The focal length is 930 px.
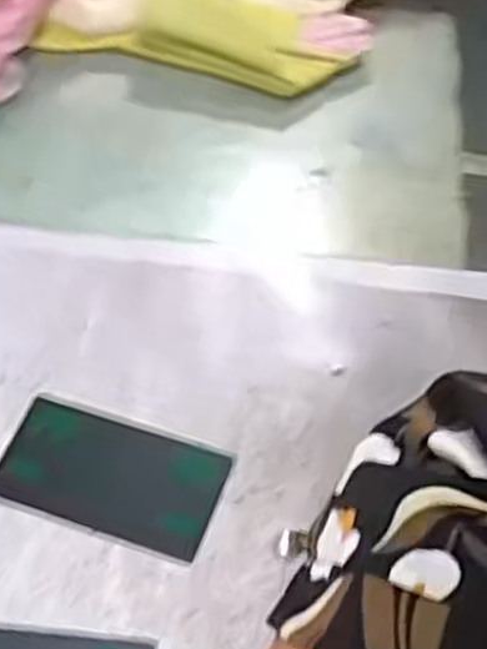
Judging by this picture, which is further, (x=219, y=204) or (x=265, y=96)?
(x=265, y=96)

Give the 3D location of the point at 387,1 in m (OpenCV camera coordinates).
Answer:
(0.079, -0.177, 0.547)

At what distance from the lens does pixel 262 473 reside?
1.172 ft

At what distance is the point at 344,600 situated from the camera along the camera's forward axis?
23.6 cm

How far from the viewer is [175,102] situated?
0.507 metres

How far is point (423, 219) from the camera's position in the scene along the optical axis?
0.450 metres

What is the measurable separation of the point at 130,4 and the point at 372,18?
0.134 meters

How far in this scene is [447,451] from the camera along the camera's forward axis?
24.3 cm

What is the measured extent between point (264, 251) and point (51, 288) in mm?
98

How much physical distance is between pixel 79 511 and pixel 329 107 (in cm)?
25.6

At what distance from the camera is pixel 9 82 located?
0.504 metres

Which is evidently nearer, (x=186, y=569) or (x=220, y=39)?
(x=186, y=569)

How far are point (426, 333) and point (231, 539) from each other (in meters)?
0.126

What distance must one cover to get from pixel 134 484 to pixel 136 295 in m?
0.094

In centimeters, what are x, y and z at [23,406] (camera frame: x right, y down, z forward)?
(-9.0, 3.3, 37.3)

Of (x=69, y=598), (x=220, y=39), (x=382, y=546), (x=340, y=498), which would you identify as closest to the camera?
(x=382, y=546)

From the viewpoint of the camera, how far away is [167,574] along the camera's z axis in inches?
12.95

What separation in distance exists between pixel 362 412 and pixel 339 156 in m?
0.151

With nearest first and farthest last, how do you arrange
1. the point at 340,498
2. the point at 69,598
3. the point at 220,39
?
the point at 340,498
the point at 69,598
the point at 220,39

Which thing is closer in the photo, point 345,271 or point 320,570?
point 320,570

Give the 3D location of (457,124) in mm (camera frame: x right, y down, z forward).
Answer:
(107, -99, 491)

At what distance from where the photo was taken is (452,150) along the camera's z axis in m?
0.478

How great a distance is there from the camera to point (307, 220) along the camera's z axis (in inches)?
17.46
